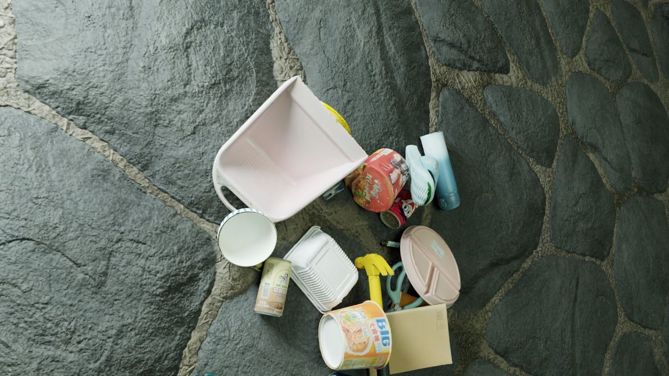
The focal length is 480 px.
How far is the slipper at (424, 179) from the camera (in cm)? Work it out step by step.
Edges: (415, 145), (424, 206)
Physical span across the line of sight: about 15.5 cm
Span in pixels = sqrt((424 - 415)^2 + (206 - 145)^2) = 62 px
Depth = focal length * physical span / span in pixels = 480 * 15.5 / 62 = 120.0 cm
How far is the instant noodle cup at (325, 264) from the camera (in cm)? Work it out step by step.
Edges: (298, 241), (344, 297)
Physical span across the line of sight: about 16.5 cm
Span in pixels = sqrt((344 - 298)^2 + (297 - 241)^2) = 72 px
Depth = focal length * physical span / span in pixels = 480 * 16.5 / 72 = 110.0 cm
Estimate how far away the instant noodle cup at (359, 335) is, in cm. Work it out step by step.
Edges: (318, 335), (391, 335)
Physical span across the line of sight: about 16.0 cm
Span in pixels = 391 - 318 = 73 px
Depth = focal length * physical span / span in pixels = 480 * 16.0 / 73 = 105.2 cm
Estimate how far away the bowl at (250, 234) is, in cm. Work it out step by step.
Edges: (216, 237), (277, 237)
Physical span across the line of sight: about 12.2 cm
Span in pixels = 277 - 216 = 61 px
Depth = focal length * physical span / span in pixels = 480 * 12.2 / 61 = 96.0 cm
